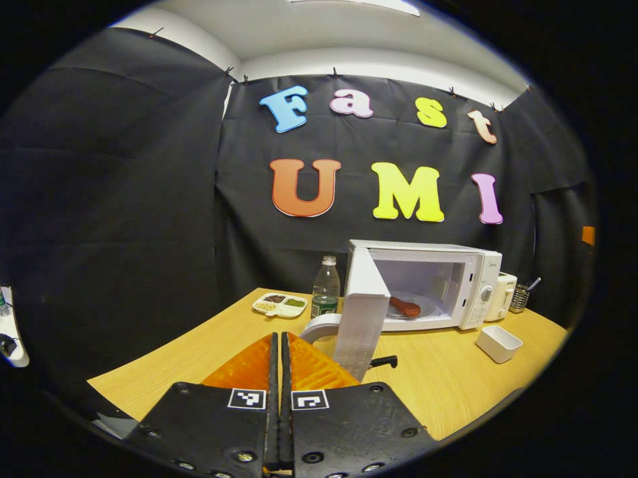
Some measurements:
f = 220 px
Point (229, 340) to point (384, 381), how far?
a: 19.9cm
b: 31.9cm
b
Which one is more distant from the lens: point (342, 184) or point (175, 154)?
a: point (342, 184)
b: point (175, 154)
a
Judging by depth only, is point (193, 142) nearer to the viewer than point (248, 83)?
a: No
b: Yes
b
In this picture, how far from the camera is point (229, 340)?
a: 12.9cm
b: 21.8cm
c: 7.7cm
d: 36.7cm
d
Camera distance of point (335, 293)?
a: 175.2cm
b: 87.6cm
c: 43.8cm
c
Please report the distance between the lens and point (384, 381).
a: 27.5cm
b: 14.8cm
a
